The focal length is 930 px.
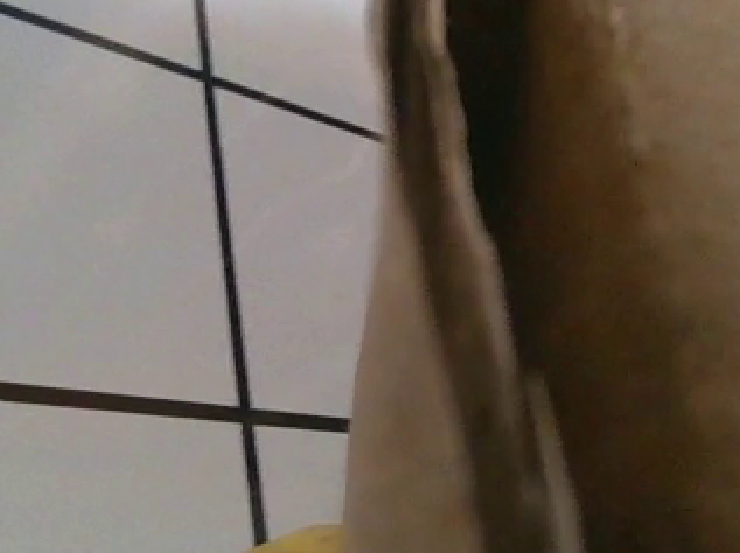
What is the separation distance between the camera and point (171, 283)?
0.217m

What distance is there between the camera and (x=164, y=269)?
21.7cm

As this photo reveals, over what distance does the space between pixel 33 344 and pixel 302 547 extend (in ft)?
0.387

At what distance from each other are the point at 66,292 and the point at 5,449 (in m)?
0.038

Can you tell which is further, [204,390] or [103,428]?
[204,390]

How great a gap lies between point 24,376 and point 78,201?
0.152 ft

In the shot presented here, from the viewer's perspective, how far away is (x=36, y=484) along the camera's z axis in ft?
0.570

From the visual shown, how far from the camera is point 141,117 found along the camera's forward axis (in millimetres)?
234

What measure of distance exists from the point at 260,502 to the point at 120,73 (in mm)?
115

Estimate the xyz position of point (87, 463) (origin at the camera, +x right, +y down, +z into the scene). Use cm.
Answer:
(-5.6, 3.7, 18.2)

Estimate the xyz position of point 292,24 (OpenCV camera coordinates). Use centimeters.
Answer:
(-2.5, -8.2, 29.7)

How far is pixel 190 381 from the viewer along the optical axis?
0.679 ft

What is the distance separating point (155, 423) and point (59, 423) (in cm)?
2.1

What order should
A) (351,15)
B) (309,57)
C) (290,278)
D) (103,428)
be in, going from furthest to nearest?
(351,15) → (309,57) → (290,278) → (103,428)

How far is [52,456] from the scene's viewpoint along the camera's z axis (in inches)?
7.02

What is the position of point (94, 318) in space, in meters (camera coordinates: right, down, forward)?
(-0.059, 0.009, 0.198)

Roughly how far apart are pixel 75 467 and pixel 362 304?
98mm

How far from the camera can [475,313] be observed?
7.0 centimetres

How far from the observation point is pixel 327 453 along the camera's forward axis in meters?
0.223

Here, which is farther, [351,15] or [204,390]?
[351,15]

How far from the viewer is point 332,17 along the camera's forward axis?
1.029 feet

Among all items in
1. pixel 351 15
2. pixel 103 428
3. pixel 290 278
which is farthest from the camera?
pixel 351 15
